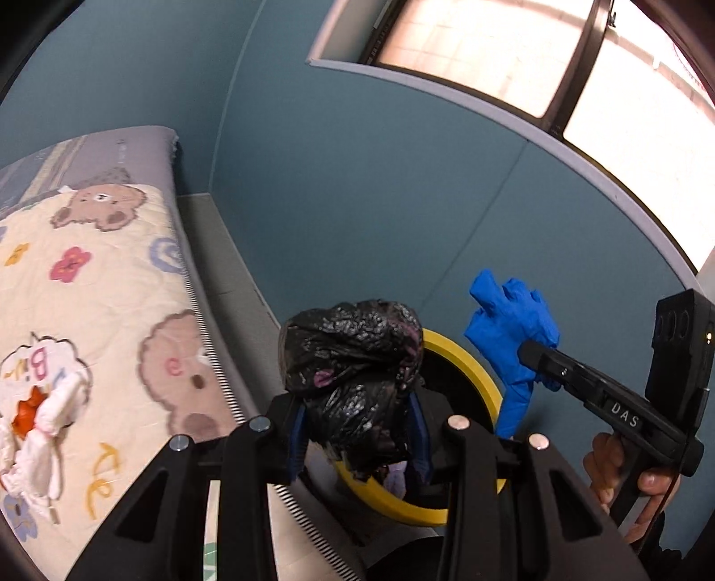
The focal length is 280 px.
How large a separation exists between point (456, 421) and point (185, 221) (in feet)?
4.979

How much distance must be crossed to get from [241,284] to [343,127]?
0.746 meters

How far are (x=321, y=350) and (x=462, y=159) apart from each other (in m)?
0.415

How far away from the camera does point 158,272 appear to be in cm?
31.4

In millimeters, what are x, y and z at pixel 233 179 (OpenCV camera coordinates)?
(-568, -571, 1083)

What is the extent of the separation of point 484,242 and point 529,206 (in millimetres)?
93

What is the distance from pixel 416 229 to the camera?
469mm

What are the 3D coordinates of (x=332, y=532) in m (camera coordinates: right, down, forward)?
(-0.024, 0.216, 0.192)

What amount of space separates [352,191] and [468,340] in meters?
0.386

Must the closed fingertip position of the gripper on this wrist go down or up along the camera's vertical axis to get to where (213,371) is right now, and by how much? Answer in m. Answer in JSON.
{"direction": "down", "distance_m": 0.040}

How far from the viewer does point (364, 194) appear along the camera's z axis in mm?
540

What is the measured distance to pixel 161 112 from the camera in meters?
0.871

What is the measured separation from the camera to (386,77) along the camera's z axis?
416 mm

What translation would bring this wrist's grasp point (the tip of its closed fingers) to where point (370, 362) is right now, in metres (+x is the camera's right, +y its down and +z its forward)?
(0.004, -0.016, -0.045)

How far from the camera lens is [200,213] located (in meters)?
1.262

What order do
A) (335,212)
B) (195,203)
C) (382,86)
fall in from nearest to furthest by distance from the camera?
1. (382,86)
2. (335,212)
3. (195,203)

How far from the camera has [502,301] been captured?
17.4 cm

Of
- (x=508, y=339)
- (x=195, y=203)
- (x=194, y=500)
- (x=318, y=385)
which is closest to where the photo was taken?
(x=194, y=500)

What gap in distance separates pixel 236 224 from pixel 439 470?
127.5 centimetres

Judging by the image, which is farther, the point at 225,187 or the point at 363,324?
the point at 225,187

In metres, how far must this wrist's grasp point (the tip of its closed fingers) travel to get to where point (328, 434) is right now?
0.052

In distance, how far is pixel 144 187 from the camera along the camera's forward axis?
42.5 cm

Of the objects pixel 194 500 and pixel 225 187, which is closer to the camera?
pixel 194 500

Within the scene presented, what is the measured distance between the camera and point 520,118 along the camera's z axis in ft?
1.288

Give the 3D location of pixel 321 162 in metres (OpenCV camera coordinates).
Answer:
(-0.091, -0.352, 0.619)

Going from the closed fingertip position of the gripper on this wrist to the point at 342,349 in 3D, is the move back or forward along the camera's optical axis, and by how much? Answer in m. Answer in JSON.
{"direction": "back", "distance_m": 0.047}

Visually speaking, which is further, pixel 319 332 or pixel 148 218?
pixel 148 218
